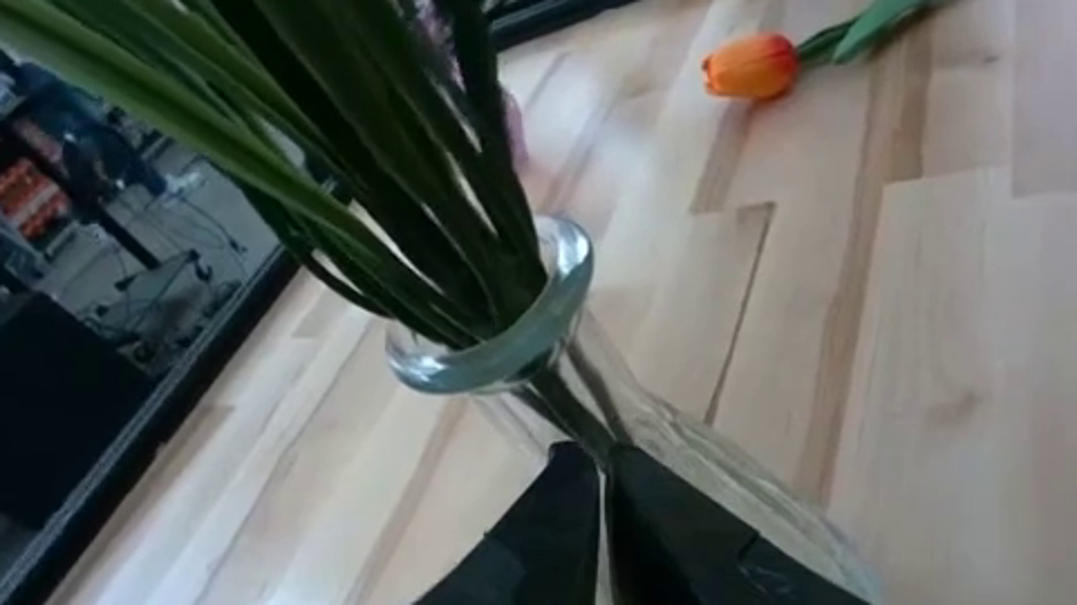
The span of the orange bud from edge to edge is 0.029 meters.
The real-world distance between the orange bud near x=748, y=70 and the vase near x=545, y=377 is approximately 0.313 meters.
From the camera's viewpoint, the farther of the vase and the orange bud is the orange bud.
The actual length of the orange bud is close to 0.047 meters.
